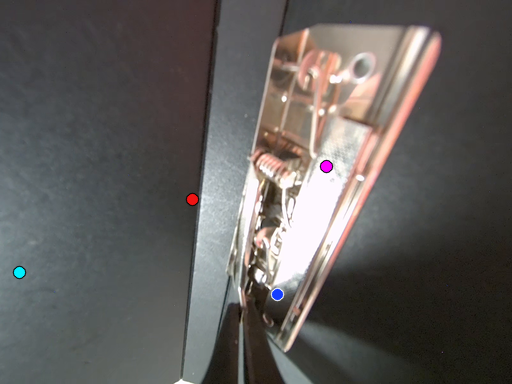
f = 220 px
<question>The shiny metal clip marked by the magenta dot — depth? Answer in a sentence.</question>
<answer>In this image, the depth of the shiny metal clip marked by the magenta dot is roughly 6.4 cm.</answer>
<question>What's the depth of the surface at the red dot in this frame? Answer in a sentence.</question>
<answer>The depth of the surface at the red dot is 10.0 cm.</answer>
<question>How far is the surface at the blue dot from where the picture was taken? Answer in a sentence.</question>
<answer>The surface at the blue dot has a depth from the camera of 8.3 cm.</answer>
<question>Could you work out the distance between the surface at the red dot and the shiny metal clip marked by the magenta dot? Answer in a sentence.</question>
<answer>The distance of the surface at the red dot from the shiny metal clip marked by the magenta dot is about 6.3 cm.</answer>
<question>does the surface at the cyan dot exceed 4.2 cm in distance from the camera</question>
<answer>Yes.</answer>
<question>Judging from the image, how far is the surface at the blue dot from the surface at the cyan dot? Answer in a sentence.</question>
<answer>The real-world distance between the surface at the blue dot and the surface at the cyan dot is approximately 9.4 cm.</answer>
